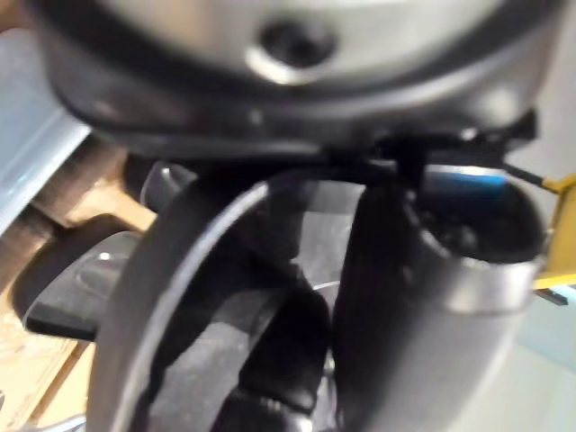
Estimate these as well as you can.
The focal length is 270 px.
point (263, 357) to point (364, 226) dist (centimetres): 5
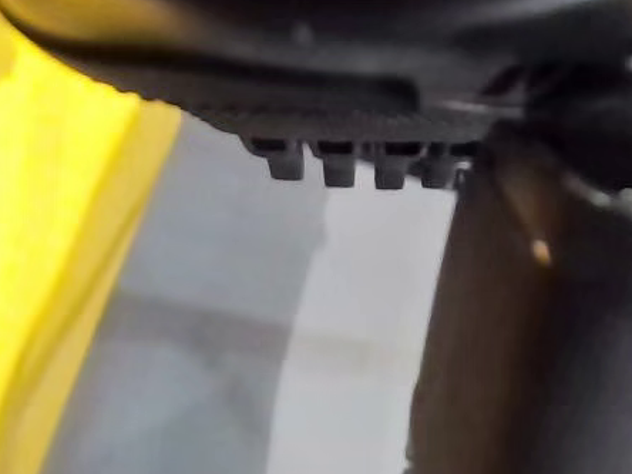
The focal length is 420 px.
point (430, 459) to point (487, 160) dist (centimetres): 5
